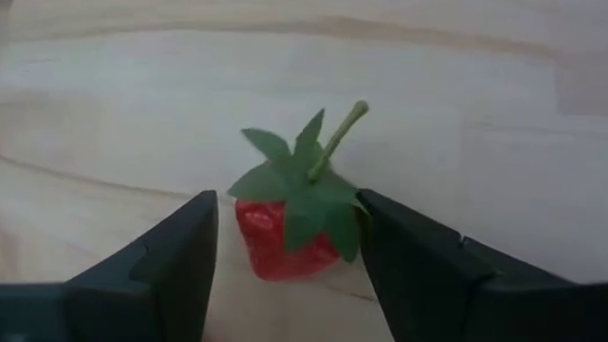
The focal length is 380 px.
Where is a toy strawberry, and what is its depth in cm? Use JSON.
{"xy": [295, 212], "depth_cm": 8.8}
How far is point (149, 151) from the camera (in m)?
0.14
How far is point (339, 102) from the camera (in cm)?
12.2
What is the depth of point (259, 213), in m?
0.09
